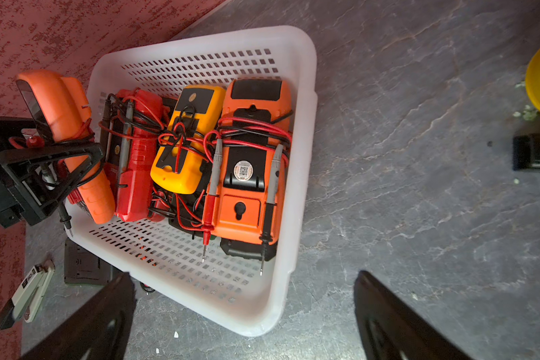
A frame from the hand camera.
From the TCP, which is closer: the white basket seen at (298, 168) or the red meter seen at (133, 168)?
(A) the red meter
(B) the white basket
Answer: (B)
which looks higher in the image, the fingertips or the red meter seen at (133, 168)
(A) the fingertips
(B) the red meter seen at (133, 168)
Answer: (B)
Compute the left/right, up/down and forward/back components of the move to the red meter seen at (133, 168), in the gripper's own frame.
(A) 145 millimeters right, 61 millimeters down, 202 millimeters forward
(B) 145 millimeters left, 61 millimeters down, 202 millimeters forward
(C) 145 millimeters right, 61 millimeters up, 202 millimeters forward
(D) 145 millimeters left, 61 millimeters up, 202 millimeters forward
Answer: (B)
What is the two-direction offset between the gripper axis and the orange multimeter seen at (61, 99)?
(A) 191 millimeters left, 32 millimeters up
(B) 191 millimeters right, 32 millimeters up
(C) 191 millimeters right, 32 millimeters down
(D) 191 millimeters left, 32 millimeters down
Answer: (A)
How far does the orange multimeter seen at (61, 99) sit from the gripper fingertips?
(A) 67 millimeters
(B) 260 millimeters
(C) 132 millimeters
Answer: (B)
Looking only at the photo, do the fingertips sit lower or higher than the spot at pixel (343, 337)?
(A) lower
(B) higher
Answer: (B)
